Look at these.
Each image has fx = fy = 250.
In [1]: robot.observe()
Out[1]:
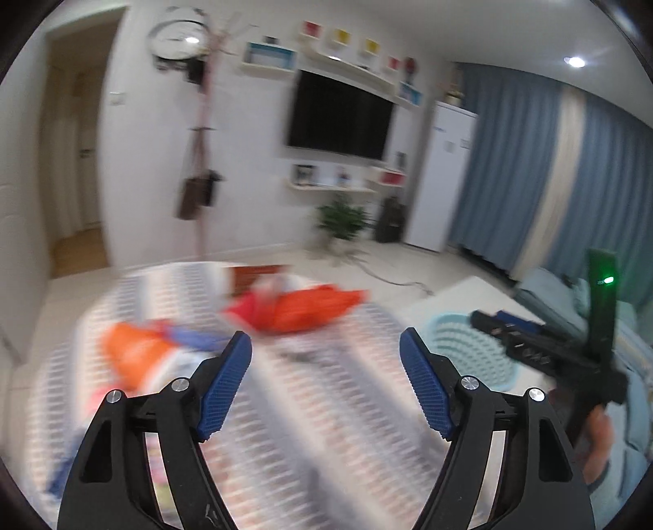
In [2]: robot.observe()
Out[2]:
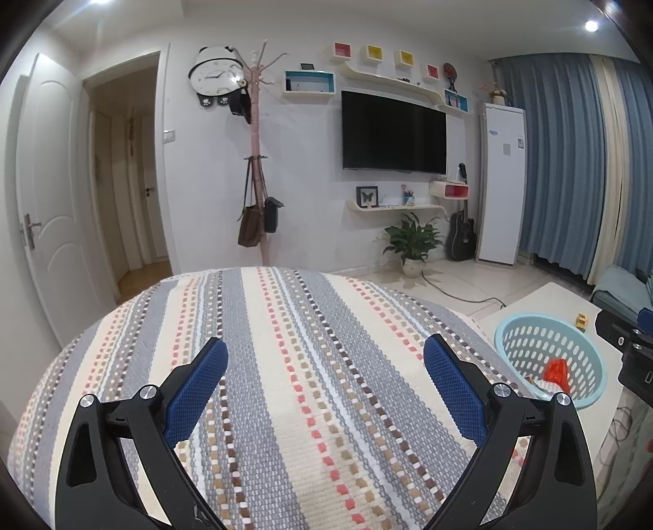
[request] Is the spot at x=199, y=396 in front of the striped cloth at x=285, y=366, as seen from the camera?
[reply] Yep.
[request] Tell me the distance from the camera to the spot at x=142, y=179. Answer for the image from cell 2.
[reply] 8.0 feet.
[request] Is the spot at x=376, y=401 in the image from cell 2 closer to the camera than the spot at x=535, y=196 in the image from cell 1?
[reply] Yep.
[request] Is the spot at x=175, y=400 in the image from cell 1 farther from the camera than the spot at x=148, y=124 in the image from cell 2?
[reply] Nope.
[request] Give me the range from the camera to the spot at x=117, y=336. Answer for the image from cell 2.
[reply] 0.8 feet.
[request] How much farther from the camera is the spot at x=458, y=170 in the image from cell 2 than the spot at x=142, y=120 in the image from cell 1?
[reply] 3.8 feet.
